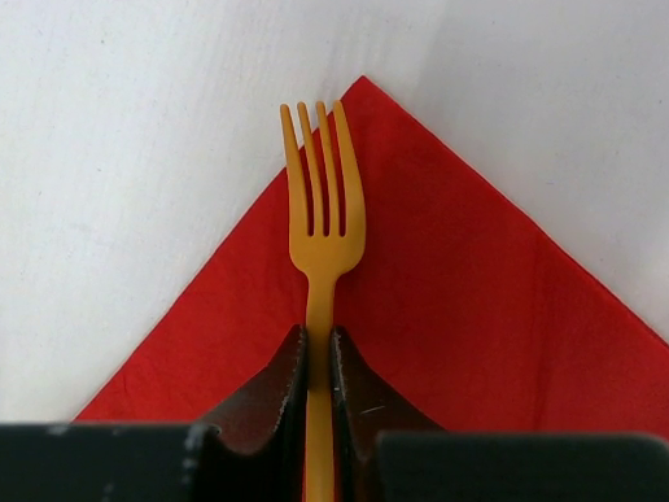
camera to the spot at (556,77) distance pls
Answer in centimetres.
Answer:
Roughly 13.6 centimeters.
Quick one: depth of the spot at (556,225) (centimetres)?
Answer:
Looks like 13.8 centimeters.
How far away does the spot at (501,379) sit from the point where this was shot (centimetres)?
Answer:
That's 14.0 centimeters.
What depth would a depth sensor at the camera report for the spot at (389,375) (centimetres)?
Answer:
The depth is 14.8 centimeters.
